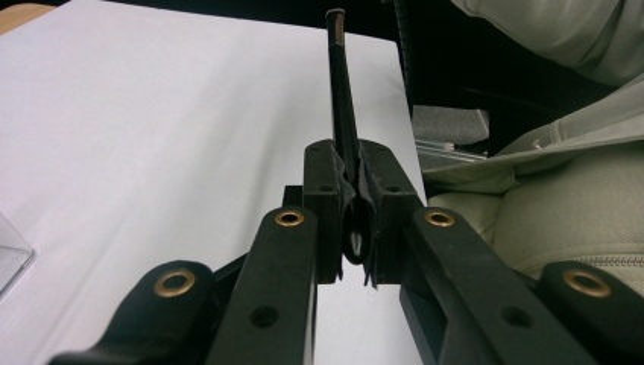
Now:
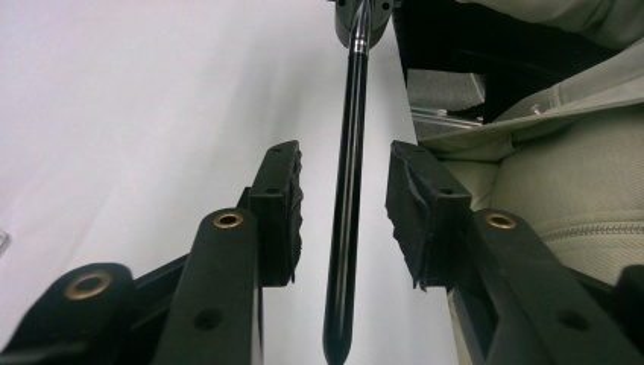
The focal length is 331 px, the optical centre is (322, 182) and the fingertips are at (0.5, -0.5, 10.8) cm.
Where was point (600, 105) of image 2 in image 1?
[597, 142]
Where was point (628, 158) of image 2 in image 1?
[624, 193]
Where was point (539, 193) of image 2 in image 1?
[540, 225]
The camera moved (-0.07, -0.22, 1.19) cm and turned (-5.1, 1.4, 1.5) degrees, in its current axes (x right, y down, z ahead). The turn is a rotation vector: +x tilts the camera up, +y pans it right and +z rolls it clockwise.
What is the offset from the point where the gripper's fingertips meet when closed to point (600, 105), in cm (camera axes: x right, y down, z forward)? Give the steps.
Match in image 1: (597, 142)
Lens distortion: small
With the camera's turn undone = (597, 142) rotated by (5.1, -1.4, -1.5) degrees = (586, 106)
Shift in x = 586 − 600 = -14 px
Pixels from centre = 586 − 322 = 264 px
Depth = (focal length × move right − pixels from centre × move ahead) / shift = (331 × (-0.07) − 264 × 1.19) / (-14) = (-23.17 − 314.16) / (-14) = -337.33 / (-14) = 24.1 cm
Right of the camera ≈ 20.5 cm
Down from the camera ≈ -5.7 cm
From the fingertips = (right, down, depth) − fingertips = (20.5, -5.7, 24.1) − (0.5, -0.5, 10.8) = (20.0, -5.2, 13.3) cm
If I closed now, would that point be between the fingertips? no
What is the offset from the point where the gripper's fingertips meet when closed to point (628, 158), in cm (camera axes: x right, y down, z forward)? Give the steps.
Match in image 1: (624, 193)
Lens distortion: small
With the camera's turn undone = (624, 193) rotated by (5.1, -1.4, -1.5) degrees = (610, 156)
Shift in x = 610 − 628 = -18 px
Pixels from centre = 610 − 322 = 288 px
Depth = (focal length × move right − pixels from centre × move ahead) / shift = (331 × (-0.07) − 288 × 1.19) / (-18) = (-23.17 − 342.72) / (-18) = -365.89 / (-18) = 20.3 cm
Right of the camera ≈ 19.0 cm
Down from the camera ≈ -1.5 cm
From the fingertips = (right, down, depth) − fingertips = (19.0, -1.5, 20.3) − (0.5, -0.5, 10.8) = (18.5, -1.0, 9.5) cm
If I closed now, would that point be between the fingertips? no
